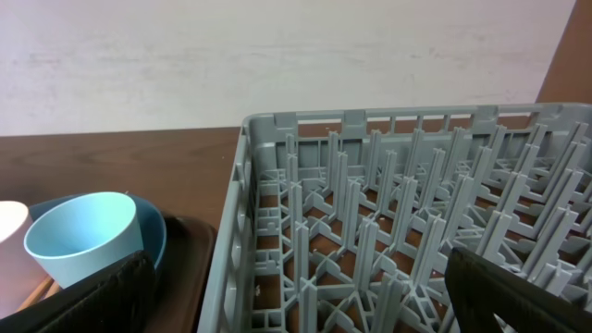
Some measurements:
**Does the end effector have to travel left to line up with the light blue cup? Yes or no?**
Yes.

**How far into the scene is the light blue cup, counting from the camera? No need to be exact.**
From the lens, the light blue cup is about 27 centimetres away.

